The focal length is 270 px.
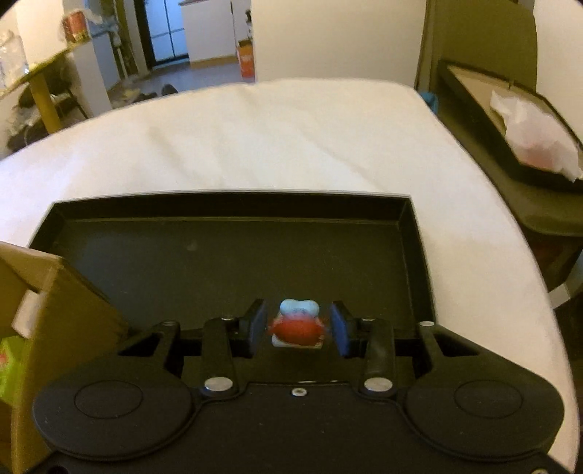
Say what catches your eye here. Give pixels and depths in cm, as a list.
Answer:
- small red toy [298, 326]: 13.6 cm

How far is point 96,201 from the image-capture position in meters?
0.240

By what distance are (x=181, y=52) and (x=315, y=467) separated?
132.90 inches

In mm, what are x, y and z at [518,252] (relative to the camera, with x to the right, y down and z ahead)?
(236, 12, 222)

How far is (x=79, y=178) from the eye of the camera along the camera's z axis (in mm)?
336

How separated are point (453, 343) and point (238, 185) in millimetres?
273

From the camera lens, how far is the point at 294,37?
110.5 centimetres

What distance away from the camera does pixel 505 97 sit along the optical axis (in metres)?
0.388

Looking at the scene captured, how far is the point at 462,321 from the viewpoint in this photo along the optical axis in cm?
18.5

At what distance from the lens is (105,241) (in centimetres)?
24.0

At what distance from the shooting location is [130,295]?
0.204 meters

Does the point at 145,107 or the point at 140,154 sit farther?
the point at 145,107

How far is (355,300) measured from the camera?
202mm

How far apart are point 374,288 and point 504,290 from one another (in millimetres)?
132

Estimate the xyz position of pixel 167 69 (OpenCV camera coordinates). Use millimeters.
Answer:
(-1424, -1843, 2222)

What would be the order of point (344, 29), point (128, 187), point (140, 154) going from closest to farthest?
point (128, 187) → point (140, 154) → point (344, 29)

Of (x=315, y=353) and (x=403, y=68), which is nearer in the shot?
(x=315, y=353)

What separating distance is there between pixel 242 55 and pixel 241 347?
2156 millimetres
